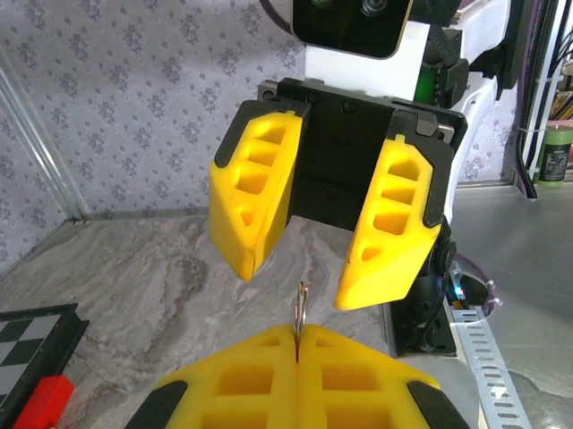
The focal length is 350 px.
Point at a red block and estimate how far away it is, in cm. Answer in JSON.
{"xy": [42, 411], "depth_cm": 39.9}
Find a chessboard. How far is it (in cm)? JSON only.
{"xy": [38, 337], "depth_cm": 47.9}
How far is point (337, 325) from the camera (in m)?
0.478
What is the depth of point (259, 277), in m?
0.580
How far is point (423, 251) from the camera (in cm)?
11.1
